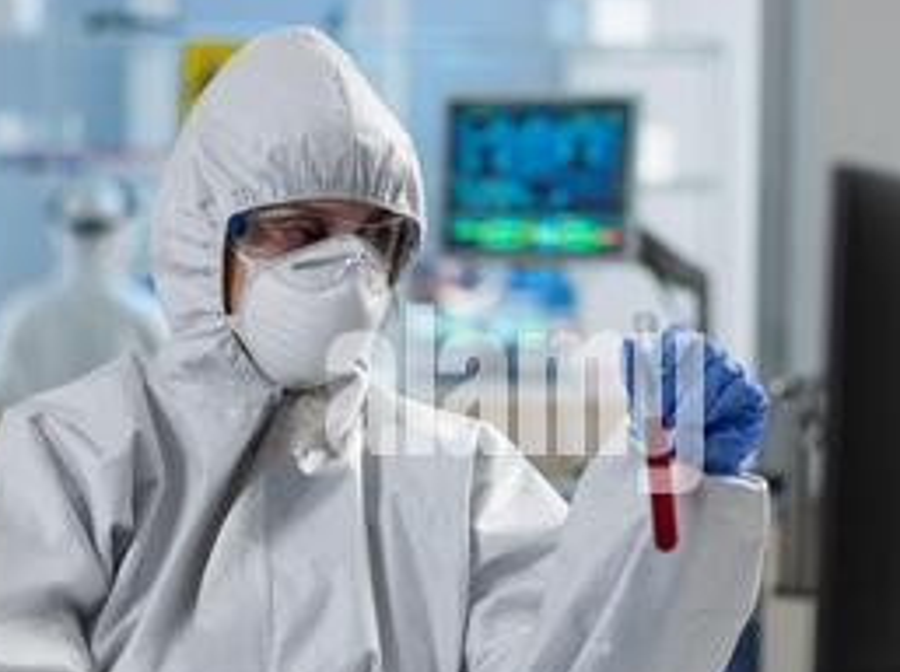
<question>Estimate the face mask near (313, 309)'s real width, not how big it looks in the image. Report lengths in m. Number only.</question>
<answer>0.14</answer>
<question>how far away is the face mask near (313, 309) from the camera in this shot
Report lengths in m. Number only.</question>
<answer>2.82</answer>
